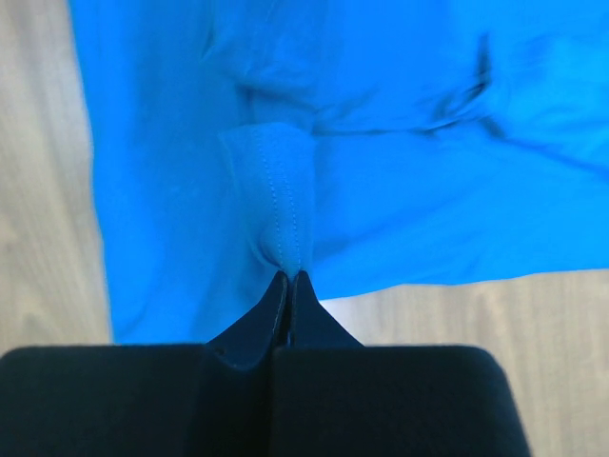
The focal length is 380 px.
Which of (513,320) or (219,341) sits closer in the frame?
(219,341)

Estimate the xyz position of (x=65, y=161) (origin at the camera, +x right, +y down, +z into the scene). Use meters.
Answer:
(-0.136, -0.039, 0.209)

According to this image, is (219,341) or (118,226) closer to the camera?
(219,341)

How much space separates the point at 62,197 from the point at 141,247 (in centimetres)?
5.2

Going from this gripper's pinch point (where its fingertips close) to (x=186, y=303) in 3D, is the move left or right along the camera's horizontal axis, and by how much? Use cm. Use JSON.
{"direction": "left", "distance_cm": 6.6}

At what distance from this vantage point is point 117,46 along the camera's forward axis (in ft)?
0.64

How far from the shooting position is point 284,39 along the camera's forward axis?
202mm

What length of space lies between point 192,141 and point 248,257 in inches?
2.84

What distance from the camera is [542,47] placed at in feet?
0.76

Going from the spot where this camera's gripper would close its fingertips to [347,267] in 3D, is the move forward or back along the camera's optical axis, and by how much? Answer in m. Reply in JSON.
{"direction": "forward", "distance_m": 0.084}

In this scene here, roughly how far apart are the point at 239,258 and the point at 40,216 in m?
0.12

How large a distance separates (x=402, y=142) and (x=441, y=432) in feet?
0.72

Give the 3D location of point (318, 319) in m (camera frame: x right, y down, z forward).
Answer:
(0.003, 0.022, 0.096)

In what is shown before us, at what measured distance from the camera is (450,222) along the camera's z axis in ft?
0.79

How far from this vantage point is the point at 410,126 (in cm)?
22.7

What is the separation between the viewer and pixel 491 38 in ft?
0.74

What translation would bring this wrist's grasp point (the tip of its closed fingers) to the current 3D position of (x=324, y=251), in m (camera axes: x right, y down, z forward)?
(0.016, -0.007, 0.080)

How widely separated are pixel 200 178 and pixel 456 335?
0.20 metres

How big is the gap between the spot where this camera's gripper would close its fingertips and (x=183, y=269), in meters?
0.10

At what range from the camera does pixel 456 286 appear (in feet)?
0.84

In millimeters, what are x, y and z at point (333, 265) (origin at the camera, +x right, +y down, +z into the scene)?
(16, 21, 231)

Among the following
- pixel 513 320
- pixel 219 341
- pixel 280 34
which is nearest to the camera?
pixel 219 341

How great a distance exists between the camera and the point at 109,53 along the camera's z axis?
0.642 ft

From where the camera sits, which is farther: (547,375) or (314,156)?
(547,375)

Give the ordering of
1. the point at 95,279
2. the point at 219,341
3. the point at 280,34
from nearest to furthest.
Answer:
the point at 219,341
the point at 280,34
the point at 95,279

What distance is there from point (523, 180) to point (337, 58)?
146 millimetres

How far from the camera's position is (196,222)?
0.22 metres
